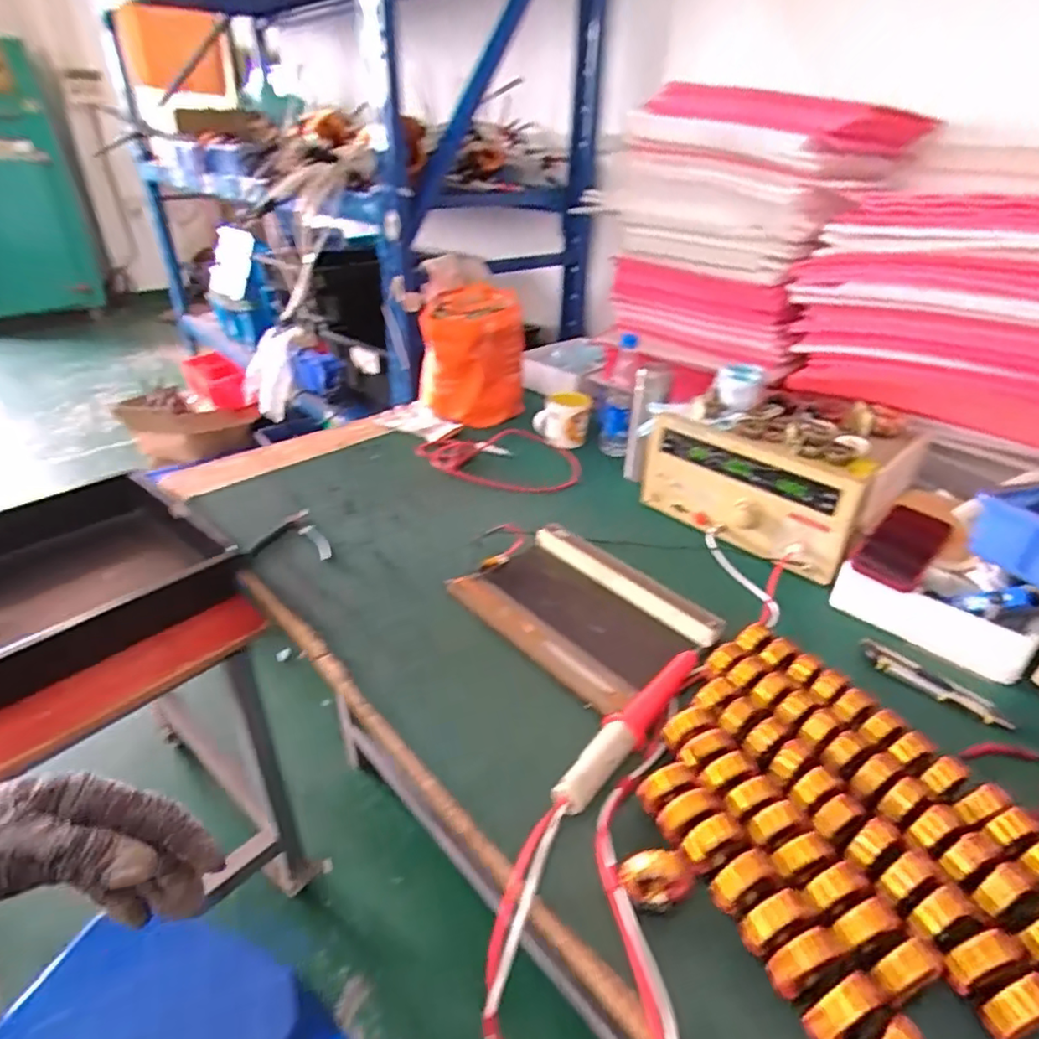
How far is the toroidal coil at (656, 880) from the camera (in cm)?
48.8
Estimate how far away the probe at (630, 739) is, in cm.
62.8
